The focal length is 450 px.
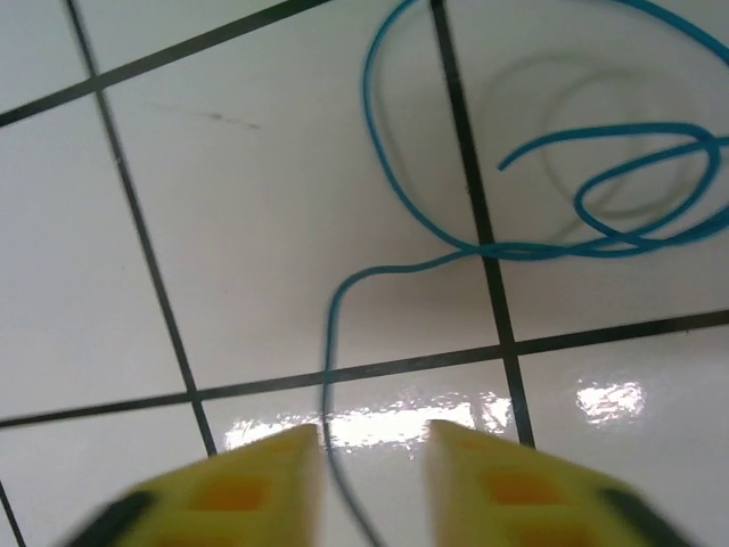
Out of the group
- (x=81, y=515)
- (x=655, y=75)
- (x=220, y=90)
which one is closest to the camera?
(x=655, y=75)

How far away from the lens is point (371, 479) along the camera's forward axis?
13.7 centimetres

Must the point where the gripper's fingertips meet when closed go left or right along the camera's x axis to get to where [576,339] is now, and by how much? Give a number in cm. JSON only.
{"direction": "right", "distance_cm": 5.3}

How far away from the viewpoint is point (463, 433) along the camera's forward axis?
0.083 m

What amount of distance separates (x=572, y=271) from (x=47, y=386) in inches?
6.98

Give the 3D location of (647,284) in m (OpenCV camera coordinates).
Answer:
(0.069, 0.001, 0.109)

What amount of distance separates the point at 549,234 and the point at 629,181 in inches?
0.84

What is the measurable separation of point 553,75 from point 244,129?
0.080m

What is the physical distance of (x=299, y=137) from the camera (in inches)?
4.78

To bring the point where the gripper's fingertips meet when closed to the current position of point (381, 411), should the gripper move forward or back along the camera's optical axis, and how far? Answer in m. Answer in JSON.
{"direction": "forward", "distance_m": 0.039}

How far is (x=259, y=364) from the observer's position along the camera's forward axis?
13.8 cm

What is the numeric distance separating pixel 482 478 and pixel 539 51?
0.308ft

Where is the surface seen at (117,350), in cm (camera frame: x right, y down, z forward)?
(-8.2, 2.4, 14.9)

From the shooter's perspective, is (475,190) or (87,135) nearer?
(475,190)

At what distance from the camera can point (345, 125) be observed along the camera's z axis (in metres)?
0.118

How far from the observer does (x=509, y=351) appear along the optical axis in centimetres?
12.0

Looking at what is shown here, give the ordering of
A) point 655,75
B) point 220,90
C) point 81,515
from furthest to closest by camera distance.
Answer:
point 81,515 > point 220,90 > point 655,75

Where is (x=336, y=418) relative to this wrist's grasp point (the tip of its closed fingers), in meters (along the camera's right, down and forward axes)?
(-0.010, 0.008, 0.043)

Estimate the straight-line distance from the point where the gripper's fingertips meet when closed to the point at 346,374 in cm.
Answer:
4.0

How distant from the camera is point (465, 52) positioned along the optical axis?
108 millimetres

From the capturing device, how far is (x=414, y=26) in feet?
0.359

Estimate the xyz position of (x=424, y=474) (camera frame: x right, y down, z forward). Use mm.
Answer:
(18, 58, 132)

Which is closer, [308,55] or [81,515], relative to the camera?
[308,55]

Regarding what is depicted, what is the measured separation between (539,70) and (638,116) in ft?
0.082

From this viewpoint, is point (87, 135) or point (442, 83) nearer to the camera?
point (442, 83)

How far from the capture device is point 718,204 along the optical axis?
0.103 meters

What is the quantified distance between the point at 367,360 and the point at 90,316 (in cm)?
9.5
